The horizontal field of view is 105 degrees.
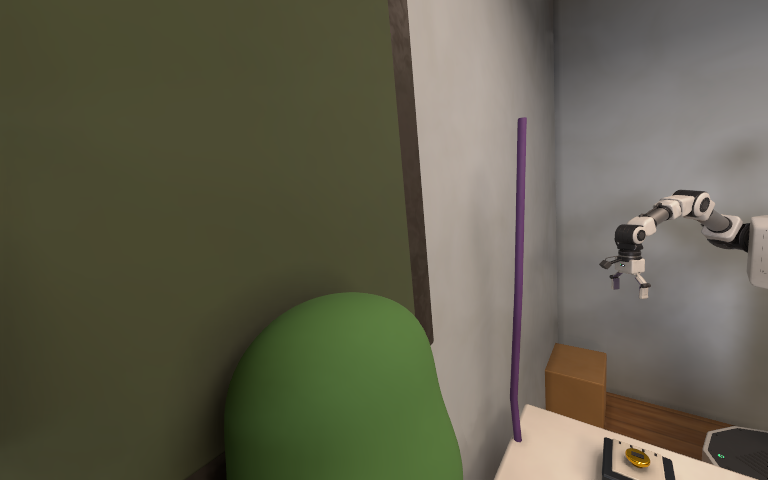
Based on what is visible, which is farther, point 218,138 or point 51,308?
point 218,138

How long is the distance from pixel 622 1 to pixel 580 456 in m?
2.332

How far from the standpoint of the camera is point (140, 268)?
8.92 inches

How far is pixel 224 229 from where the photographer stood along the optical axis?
274 mm

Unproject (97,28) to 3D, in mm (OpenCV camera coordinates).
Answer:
(-199, -147, 206)

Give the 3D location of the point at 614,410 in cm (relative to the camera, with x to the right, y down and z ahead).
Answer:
(150.5, 111.3, 194.1)

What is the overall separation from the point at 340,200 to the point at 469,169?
0.620 m

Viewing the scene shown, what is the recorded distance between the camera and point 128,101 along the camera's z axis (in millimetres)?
220

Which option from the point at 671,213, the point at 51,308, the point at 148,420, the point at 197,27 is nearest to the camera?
the point at 51,308

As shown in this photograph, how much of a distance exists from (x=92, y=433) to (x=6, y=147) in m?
0.193

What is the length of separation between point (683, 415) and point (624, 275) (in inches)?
35.95

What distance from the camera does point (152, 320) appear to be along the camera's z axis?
23.3 centimetres

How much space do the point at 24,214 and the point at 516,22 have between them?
5.334 ft

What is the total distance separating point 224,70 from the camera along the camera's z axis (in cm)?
27.3

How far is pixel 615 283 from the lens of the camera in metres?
1.123

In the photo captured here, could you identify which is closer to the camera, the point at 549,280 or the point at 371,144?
the point at 371,144

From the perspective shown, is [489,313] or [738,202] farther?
[738,202]

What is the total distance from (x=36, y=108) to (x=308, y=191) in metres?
0.208

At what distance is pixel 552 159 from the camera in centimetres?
198.2

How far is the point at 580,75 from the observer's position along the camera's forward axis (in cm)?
189.9

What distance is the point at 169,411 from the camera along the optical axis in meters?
0.242

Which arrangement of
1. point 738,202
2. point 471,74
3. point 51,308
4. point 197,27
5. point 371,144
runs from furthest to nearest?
point 738,202 → point 471,74 → point 371,144 → point 197,27 → point 51,308

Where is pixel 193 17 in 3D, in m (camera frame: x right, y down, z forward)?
(-0.162, -0.189, 0.252)
